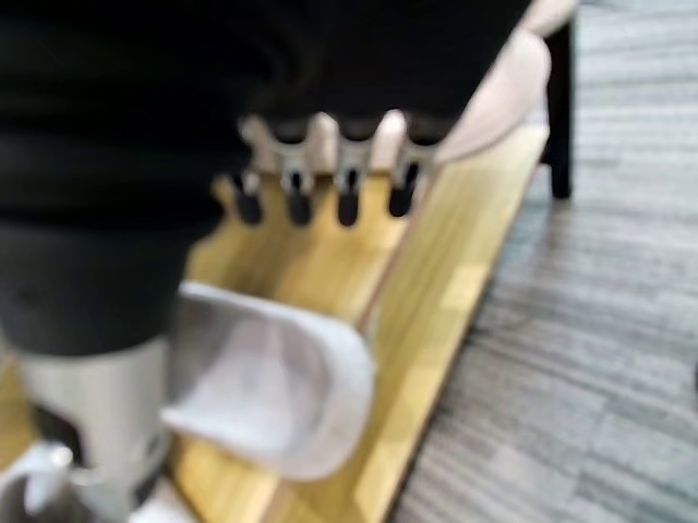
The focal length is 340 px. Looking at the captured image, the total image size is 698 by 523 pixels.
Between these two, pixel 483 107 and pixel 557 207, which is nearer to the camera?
pixel 483 107

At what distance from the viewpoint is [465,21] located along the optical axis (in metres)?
0.066

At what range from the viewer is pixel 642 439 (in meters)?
0.324

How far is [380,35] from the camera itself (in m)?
0.063

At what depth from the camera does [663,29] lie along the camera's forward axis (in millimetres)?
490

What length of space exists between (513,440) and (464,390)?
7.1 cm

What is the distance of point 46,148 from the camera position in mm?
48

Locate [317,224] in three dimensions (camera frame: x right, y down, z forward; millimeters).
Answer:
(-11, -35, 229)

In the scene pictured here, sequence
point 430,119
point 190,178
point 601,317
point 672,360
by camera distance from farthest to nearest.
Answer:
point 601,317, point 672,360, point 430,119, point 190,178

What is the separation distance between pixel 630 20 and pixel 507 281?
1.566 ft

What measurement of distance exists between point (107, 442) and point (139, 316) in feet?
0.131

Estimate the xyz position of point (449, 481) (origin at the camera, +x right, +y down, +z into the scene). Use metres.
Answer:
(0.132, 0.234, 0.394)

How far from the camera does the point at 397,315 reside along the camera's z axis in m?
0.389

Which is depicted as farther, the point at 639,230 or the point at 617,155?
the point at 617,155

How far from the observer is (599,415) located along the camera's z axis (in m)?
0.349

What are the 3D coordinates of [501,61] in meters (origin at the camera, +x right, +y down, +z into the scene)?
(0.079, -0.102, 0.163)

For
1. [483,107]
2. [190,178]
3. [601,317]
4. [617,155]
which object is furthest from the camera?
[617,155]

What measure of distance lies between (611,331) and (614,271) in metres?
0.072

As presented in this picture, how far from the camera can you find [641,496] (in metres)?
0.307

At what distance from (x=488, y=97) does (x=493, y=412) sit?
35.1 centimetres

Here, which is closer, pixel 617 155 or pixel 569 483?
pixel 569 483

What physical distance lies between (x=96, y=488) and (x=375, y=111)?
5.63 inches

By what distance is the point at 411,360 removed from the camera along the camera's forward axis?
36.0 cm
